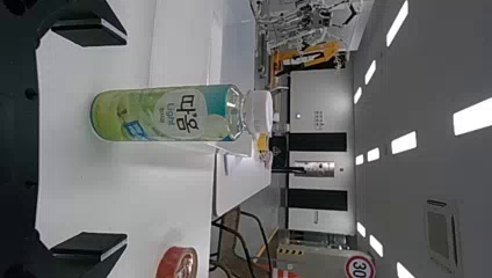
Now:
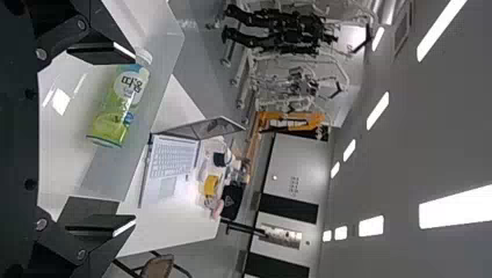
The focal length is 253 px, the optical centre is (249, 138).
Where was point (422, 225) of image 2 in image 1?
[457, 131]
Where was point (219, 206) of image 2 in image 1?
[270, 157]
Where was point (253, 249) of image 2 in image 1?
[292, 185]
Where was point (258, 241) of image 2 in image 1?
[295, 178]
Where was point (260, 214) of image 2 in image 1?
[291, 153]
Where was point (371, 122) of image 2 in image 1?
[391, 37]
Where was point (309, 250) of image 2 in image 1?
[344, 176]
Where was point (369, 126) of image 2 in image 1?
[389, 42]
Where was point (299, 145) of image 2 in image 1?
[317, 78]
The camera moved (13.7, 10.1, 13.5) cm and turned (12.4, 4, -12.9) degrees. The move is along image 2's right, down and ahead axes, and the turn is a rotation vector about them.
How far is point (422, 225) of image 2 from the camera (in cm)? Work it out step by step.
In image 1: (457, 131)
Lens distortion: small
With the camera's turn undone = (457, 131) rotated by (-12.4, -4, 12.9) degrees = (426, 229)
Parallax in x = 426 - 422 = 4 px, too small to triangulate
Depth by eye: about 287.2 cm
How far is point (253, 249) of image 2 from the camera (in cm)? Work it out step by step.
In image 1: (292, 185)
Lens distortion: small
With the camera's turn undone = (292, 185) rotated by (-12.4, -4, 12.9) degrees = (258, 251)
Parallax in x = 258 - 253 = 5 px, too small to triangulate
Depth by eye: about 806.2 cm
